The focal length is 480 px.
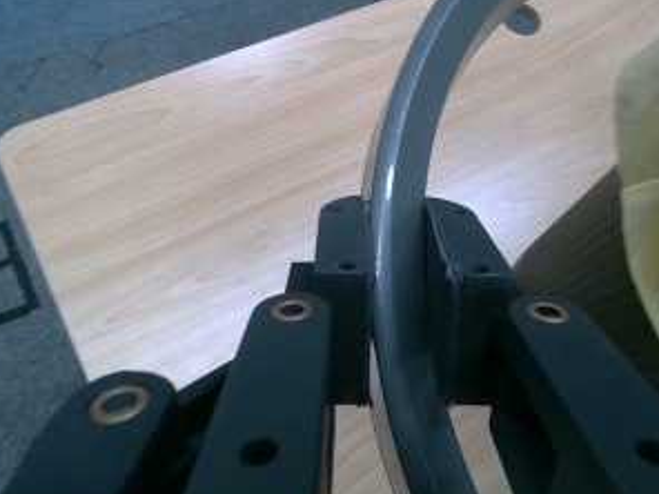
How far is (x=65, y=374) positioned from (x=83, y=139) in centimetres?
67.8

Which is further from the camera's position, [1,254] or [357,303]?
[1,254]

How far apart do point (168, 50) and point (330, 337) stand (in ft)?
4.34

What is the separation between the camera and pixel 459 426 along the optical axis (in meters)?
0.38

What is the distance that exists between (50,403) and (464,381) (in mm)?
1048

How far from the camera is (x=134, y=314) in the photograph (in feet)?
1.29

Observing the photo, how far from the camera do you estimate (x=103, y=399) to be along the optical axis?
62mm

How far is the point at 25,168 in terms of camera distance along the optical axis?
431 mm

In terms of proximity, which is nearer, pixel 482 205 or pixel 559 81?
pixel 482 205

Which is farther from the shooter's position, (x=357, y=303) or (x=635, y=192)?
(x=635, y=192)

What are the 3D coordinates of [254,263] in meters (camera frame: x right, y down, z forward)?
(-0.063, 0.014, 0.416)

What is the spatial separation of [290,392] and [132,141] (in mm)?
439

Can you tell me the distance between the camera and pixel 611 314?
0.27 meters

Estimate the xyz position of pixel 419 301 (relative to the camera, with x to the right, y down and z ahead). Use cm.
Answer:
(1.8, 1.1, 9.6)

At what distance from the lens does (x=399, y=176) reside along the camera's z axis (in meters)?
0.10

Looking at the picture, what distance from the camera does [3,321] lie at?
0.98 meters

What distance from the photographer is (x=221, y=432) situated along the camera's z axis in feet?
0.18
